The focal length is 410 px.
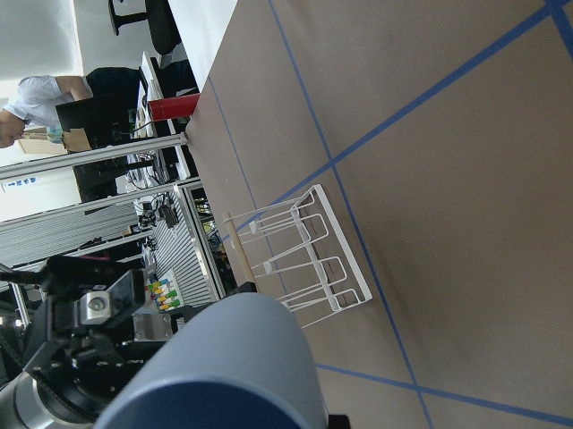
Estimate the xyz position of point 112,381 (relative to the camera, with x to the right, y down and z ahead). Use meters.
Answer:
(-0.150, 0.145, 0.356)

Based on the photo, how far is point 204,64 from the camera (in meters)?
1.222

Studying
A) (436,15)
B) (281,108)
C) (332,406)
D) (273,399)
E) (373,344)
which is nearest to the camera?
(273,399)

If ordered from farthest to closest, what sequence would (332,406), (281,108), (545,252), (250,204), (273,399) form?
(250,204), (332,406), (281,108), (545,252), (273,399)

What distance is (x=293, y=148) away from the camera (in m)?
0.811

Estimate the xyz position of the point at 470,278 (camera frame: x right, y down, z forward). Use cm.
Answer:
(22.7, 8.1, 51.0)

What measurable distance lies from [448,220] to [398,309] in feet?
0.669

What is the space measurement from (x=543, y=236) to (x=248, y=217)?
31.98 inches

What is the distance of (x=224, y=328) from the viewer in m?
0.160

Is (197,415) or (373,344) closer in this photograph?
(197,415)

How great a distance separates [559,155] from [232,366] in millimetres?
376

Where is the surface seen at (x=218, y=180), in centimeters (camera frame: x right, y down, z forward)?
(-20.8, -10.1, 127.0)

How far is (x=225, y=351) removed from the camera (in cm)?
14.4

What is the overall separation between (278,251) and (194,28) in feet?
2.323

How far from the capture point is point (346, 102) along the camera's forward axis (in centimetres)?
62.6

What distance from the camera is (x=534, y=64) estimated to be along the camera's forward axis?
1.231 ft

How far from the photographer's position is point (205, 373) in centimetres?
13.1

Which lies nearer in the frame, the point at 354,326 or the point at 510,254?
the point at 510,254

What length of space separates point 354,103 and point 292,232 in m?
0.385

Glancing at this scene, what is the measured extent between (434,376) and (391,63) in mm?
458

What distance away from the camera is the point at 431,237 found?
21.71 inches

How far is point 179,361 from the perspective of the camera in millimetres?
140

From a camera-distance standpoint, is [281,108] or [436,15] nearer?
[436,15]
